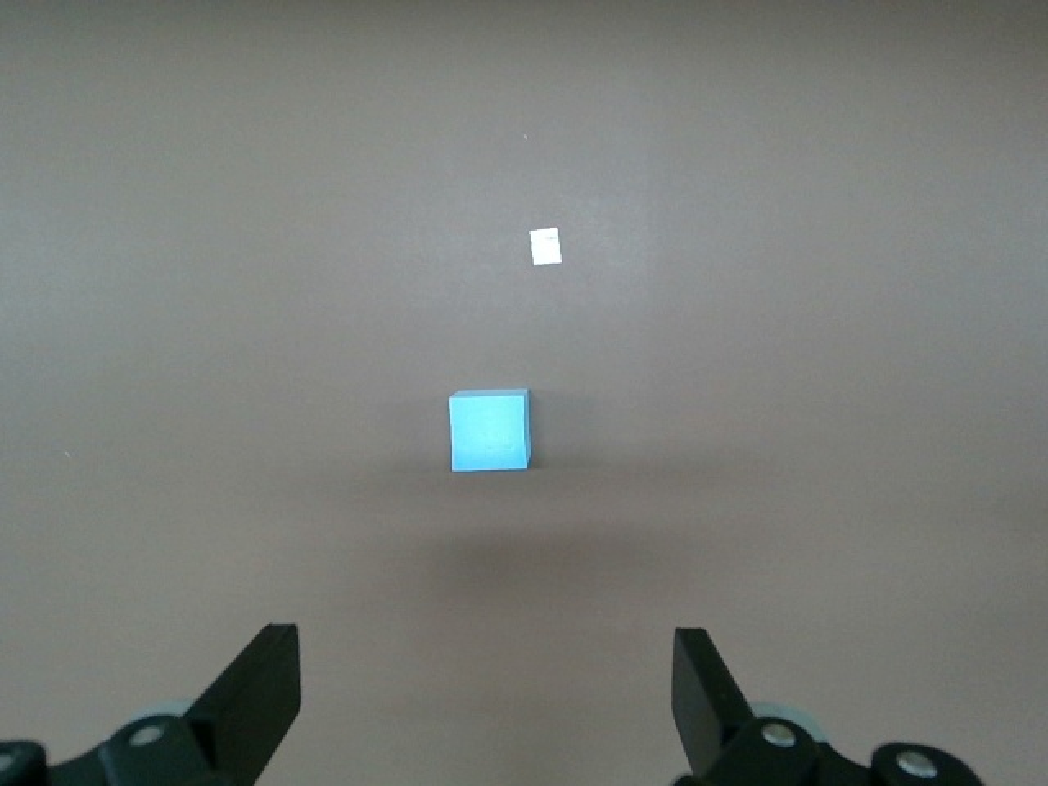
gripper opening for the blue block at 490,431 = 6.2 cm
